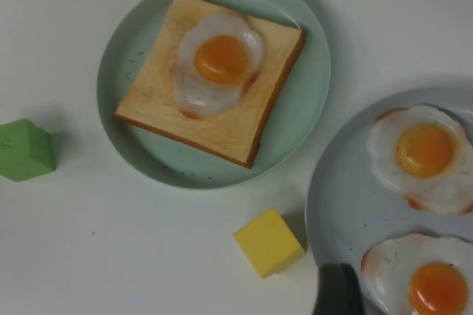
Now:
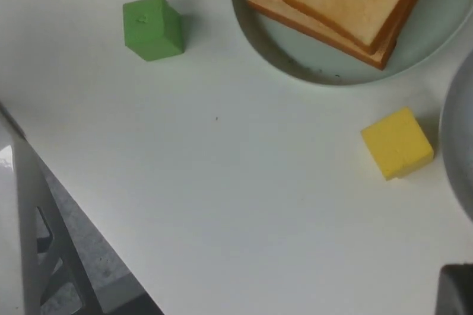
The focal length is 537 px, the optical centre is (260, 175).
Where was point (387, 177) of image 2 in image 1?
[262, 276]
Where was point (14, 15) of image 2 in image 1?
out of view
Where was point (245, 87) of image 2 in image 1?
[121, 199]
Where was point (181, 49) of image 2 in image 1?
[52, 167]
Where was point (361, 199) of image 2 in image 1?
[244, 299]
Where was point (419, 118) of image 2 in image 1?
[285, 216]
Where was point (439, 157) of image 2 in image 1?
[309, 250]
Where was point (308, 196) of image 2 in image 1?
[192, 303]
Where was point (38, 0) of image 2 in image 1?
out of view
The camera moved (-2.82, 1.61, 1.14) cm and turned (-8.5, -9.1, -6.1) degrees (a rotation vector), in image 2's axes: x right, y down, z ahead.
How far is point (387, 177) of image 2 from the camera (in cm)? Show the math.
Same point in image 1: (262, 276)
Lens distortion: small
With the camera's turn undone = (262, 276) rotated by (8.5, 9.1, 6.1) degrees = (341, 200)
Disparity in x = 341 - 387 = -46 px
Pixels from centre = 341 - 260 = 81 px
Depth = (focal length * move right - pixels from centre * move ahead) / disparity = (537 * (-2.82) - 81 * 1.14) / (-46) = (-1514.34 - 92.34) / (-46) = -1606.68 / (-46) = 34.9 cm
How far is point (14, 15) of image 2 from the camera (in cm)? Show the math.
Same point in image 1: out of view, so can't triangulate
Estimated depth ≈ 51.2 cm
